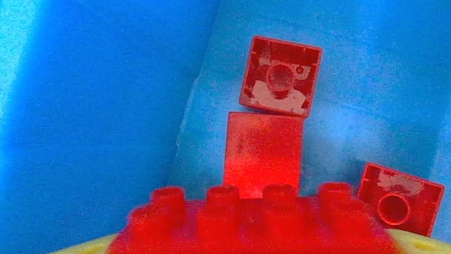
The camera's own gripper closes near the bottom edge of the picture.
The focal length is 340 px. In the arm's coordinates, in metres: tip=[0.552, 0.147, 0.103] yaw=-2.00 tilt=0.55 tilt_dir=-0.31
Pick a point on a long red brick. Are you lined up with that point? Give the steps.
Long red brick: at (252, 250)
Going straight down, the gripper lands at: (257, 248)
Offset right in the image ≈ 0.001 m
Offset up in the image ≈ 0.005 m
Image right, in the arm's axes = (cos(yaw), sin(yaw)) = (cos(-2.00), sin(-2.00)) = (-0.416, -0.909)
Image up, in the arm's axes = (-sin(yaw), cos(yaw)) = (0.909, -0.416)
Move = offset right × image right + offset up × image up = 0.001 × (-0.416, -0.909) + 0.005 × (0.909, -0.416) = (0.004, -0.003) m
Goal = tip + move = (0.552, 0.147) + (0.004, -0.003) = (0.556, 0.144) m
Distance to move = √(0.004² + (-0.003)²) = 0.005 m
Lined up (within 0.02 m)? 0.005 < 0.02, so yes
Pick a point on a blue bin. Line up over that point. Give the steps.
Blue bin: at (90, 69)
Going straight down, the gripper lands at: (257, 248)
Offset right in the image ≈ -0.048 m
Offset up in the image ≈ 0.052 m
Image right, in the arm's axes = (cos(yaw), sin(yaw)) = (cos(-2.00), sin(-2.00)) = (-0.416, -0.909)
Image up, in the arm's axes = (-sin(yaw), cos(yaw)) = (0.909, -0.416)
Move = offset right × image right + offset up × image up = -0.048 × (-0.416, -0.909) + 0.052 × (0.909, -0.416) = (0.067, 0.022) m
Goal = tip + move = (0.552, 0.147) + (0.067, 0.022) = (0.619, 0.169) m
Distance to move = √(0.067² + 0.022²) = 0.071 m
Lined up already (within 0.02 m)? 0.071 ≥ 0.02, so no
